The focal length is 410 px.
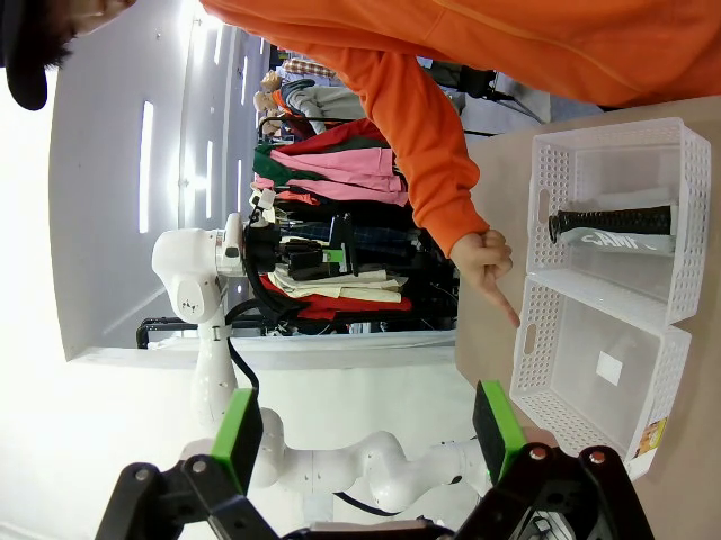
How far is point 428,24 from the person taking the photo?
368mm

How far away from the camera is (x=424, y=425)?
210.7 centimetres

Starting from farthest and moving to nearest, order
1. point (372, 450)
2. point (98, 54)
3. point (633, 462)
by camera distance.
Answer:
1. point (98, 54)
2. point (372, 450)
3. point (633, 462)

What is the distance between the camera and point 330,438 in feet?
6.646

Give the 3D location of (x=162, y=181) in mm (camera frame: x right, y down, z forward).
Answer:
(-1923, -915, 3498)

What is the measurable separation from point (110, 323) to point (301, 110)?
217.2 cm

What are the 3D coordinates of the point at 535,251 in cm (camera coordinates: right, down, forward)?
(26.0, -4.0, 58.5)

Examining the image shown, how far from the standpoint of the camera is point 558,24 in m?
0.316

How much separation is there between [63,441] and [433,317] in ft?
8.379

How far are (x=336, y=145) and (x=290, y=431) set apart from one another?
1444 millimetres

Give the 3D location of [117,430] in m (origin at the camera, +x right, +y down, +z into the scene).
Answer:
(-1.324, 0.818, 1.806)

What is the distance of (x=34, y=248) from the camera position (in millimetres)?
1630

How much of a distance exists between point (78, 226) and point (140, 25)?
183.8cm

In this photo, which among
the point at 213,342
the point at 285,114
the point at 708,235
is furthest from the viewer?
the point at 285,114

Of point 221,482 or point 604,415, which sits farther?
point 604,415

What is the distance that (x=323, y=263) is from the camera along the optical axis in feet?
2.424

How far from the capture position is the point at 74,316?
1.923 meters

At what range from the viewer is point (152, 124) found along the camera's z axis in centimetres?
314.4

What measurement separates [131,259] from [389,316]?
6.656ft

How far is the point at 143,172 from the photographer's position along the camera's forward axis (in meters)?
3.010

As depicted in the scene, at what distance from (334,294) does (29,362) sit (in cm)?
178.4

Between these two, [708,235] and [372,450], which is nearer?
[708,235]

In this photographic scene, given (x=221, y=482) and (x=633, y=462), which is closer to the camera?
(x=221, y=482)
